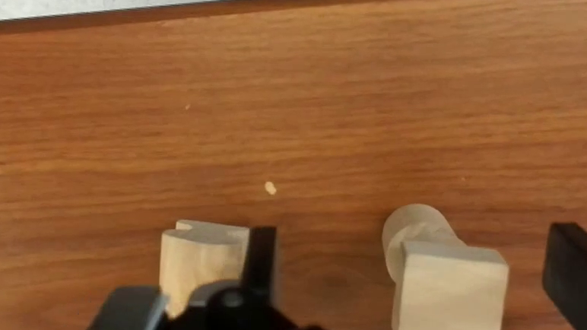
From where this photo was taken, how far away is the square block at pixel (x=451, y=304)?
0.172 m
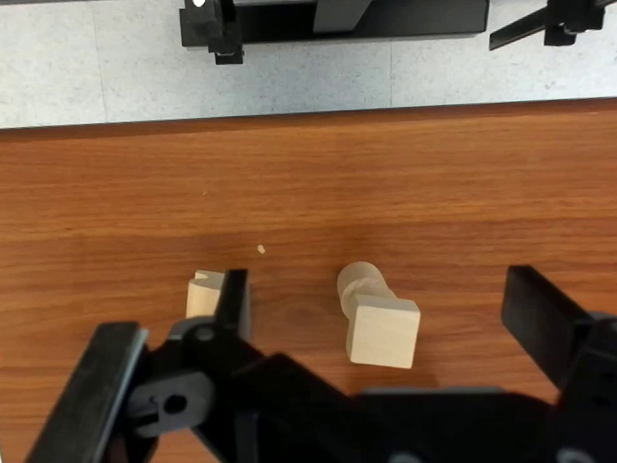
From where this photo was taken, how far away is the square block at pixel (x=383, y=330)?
0.236 m
